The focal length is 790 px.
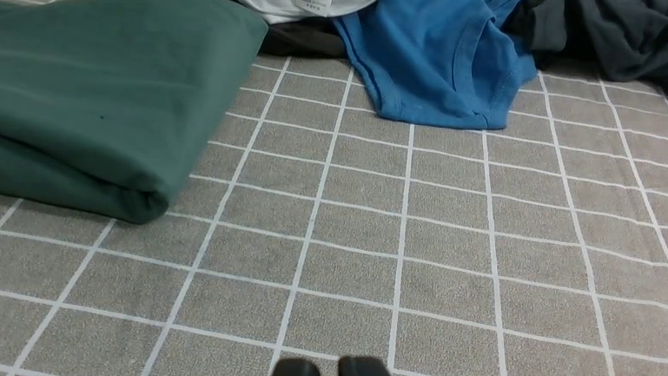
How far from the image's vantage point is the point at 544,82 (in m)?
0.616

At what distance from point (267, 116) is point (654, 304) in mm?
249

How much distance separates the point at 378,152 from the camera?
48.0cm

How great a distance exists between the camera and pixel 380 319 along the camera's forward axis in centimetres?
34.9

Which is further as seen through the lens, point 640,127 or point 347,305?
point 640,127

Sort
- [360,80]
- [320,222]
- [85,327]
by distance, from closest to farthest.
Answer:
[85,327]
[320,222]
[360,80]

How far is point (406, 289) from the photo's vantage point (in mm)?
370

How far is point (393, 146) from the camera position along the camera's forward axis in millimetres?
490

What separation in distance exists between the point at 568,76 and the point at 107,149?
0.402 metres

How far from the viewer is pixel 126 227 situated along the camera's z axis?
1.231ft

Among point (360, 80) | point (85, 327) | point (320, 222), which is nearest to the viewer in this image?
point (85, 327)

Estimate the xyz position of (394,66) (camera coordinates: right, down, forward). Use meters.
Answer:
(0.043, -0.085, 0.557)

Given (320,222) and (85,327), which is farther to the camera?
(320,222)

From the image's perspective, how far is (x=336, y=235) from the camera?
398 millimetres

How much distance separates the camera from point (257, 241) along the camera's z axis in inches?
15.06

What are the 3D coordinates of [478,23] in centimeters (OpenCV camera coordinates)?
(10.4, -11.9, 57.9)

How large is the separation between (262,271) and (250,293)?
1.7 centimetres

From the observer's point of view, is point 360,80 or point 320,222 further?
point 360,80

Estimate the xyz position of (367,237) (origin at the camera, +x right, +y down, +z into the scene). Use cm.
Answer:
(1.7, 2.5, 40.0)

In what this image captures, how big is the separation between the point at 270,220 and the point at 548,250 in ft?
0.481

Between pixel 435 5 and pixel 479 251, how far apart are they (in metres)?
0.253

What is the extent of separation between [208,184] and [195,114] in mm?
38

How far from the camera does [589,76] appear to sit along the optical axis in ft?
2.101
